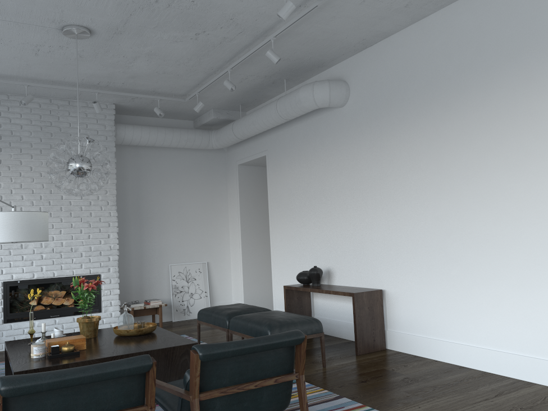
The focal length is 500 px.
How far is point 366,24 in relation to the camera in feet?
15.8

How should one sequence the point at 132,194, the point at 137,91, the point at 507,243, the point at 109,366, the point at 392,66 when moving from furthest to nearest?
the point at 132,194, the point at 137,91, the point at 392,66, the point at 507,243, the point at 109,366

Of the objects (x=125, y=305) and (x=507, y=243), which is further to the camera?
(x=125, y=305)

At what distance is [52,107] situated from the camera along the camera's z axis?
6637mm

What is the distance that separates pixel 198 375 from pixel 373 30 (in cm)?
385

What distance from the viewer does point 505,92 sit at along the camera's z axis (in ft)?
13.1

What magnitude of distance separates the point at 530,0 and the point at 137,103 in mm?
5142

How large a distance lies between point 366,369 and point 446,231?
1.43 meters

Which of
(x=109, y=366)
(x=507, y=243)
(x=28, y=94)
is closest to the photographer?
(x=109, y=366)

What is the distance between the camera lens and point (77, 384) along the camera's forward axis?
2.13m

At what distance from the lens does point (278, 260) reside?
7.07 m

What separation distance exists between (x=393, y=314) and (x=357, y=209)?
1.20 meters

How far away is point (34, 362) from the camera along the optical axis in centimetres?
358

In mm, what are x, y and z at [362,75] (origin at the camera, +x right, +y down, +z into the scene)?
(979, -1439, 5497)

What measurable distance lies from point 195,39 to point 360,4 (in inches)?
65.5

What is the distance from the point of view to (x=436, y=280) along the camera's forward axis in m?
4.63

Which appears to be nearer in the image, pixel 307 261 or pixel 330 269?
pixel 330 269

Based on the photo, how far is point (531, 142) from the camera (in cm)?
382

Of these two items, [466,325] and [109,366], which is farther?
[466,325]

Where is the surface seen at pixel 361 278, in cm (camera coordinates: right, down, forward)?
(97, 81, 555)

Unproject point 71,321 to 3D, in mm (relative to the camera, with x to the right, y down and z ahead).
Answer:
(-2644, 1515, 6536)

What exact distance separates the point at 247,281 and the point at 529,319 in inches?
193

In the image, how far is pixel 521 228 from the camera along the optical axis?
389 cm
